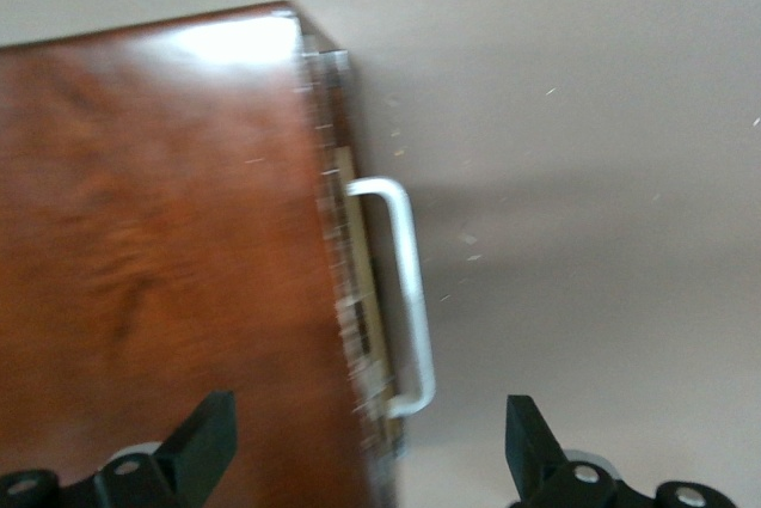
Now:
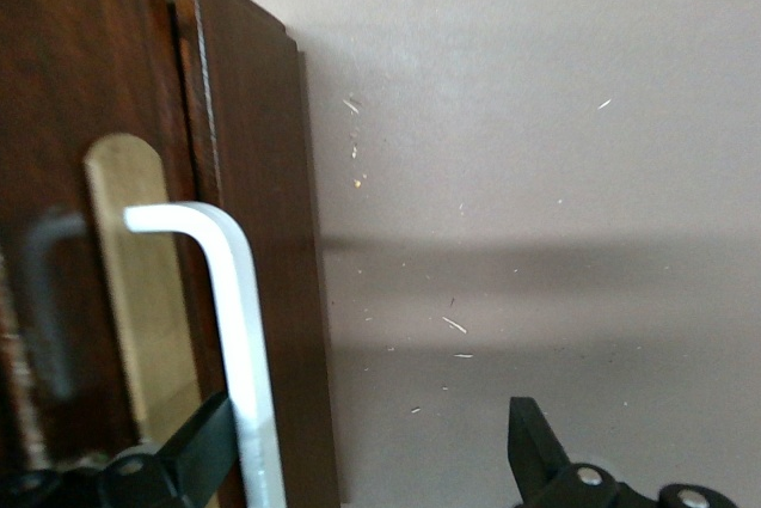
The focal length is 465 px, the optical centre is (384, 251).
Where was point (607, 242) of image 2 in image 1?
[557, 176]
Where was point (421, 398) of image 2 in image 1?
[447, 290]
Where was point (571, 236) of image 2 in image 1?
[535, 174]
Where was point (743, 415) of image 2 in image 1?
[639, 271]
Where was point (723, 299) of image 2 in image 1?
[624, 203]
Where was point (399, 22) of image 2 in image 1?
[420, 45]
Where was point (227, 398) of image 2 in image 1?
[393, 273]
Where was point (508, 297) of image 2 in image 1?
[499, 217]
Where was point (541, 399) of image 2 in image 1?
[523, 279]
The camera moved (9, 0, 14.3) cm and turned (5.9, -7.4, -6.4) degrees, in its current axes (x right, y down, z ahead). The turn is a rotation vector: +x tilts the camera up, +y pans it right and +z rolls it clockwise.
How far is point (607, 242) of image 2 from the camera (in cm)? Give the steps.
Match in image 1: (557, 176)
Lens distortion: small
With the camera's turn undone = (557, 176) rotated by (-5.9, 7.4, 6.4) degrees = (632, 246)
Parallax in x = 632 - 607 = 25 px
Pixels from centre = 632 - 384 = 248 px
Depth = (focal length × move right - pixels from centre × move ahead) / parallax = (465 × 9 - 248 × 14.3) / 25 = (4185 - 3546.4) / 25 = 638.6 / 25 = 25.5 cm
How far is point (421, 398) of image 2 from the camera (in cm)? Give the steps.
Match in image 1: (447, 290)
Lens distortion: small
With the camera's turn undone = (447, 290) rotated by (-5.9, 7.4, 6.4) degrees = (503, 351)
Parallax in x = 503 - 421 = 82 px
Pixels from centre = 503 - 384 = 119 px
Depth = (focal length × move right - pixels from centre × move ahead) / parallax = (465 × 9 - 119 × 14.3) / 82 = (4185 - 1701.7) / 82 = 2483.3 / 82 = 30.3 cm
